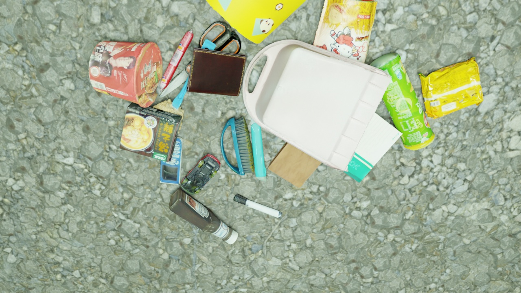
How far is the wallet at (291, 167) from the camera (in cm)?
91.2
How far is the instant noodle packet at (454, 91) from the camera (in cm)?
83.7
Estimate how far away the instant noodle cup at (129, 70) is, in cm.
78.5
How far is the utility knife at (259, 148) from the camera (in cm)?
90.5
